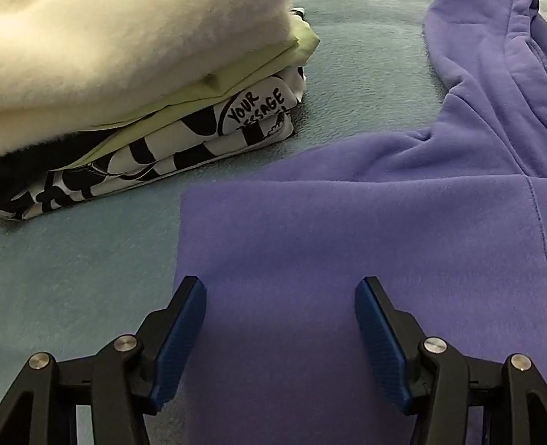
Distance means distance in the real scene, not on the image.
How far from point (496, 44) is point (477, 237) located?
0.200 m

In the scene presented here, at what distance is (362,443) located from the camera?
8.5 centimetres

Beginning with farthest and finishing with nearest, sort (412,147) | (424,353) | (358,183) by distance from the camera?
1. (412,147)
2. (358,183)
3. (424,353)

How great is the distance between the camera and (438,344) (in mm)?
72

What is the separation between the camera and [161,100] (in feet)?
0.491

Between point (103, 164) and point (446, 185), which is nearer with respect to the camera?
point (446, 185)

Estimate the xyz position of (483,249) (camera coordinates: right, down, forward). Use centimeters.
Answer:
(8.7, 1.2, 10.8)

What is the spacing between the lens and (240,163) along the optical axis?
188 millimetres

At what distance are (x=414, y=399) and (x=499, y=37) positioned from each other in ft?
0.957

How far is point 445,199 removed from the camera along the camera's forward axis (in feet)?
0.385

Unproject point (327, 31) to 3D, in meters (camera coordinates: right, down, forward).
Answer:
(0.055, -0.190, 0.266)

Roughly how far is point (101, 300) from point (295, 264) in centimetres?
10.6

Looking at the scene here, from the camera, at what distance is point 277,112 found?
0.577ft

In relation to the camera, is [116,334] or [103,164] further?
[103,164]

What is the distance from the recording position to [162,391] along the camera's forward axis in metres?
0.066

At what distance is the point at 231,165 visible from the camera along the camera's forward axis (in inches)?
7.38

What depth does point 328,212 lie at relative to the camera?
0.410 ft

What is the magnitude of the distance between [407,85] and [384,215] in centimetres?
14.4

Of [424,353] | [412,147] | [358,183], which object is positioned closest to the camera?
[424,353]

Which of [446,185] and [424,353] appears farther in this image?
[446,185]

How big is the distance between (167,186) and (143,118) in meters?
0.045

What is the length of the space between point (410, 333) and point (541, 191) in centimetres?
10.2

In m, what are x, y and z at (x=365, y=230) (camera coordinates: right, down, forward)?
(0.036, 0.004, 0.120)
